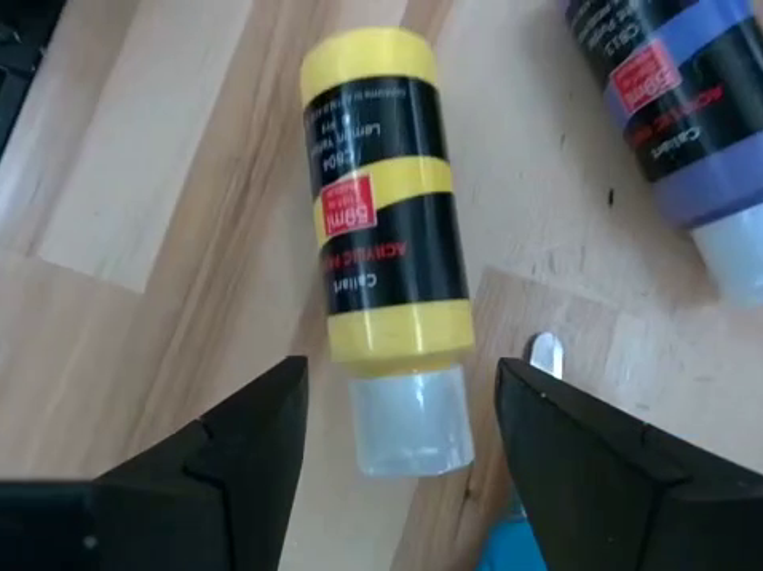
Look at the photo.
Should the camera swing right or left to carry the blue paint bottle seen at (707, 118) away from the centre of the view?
left
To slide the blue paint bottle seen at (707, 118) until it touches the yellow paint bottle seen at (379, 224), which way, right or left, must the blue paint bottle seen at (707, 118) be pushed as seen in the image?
left
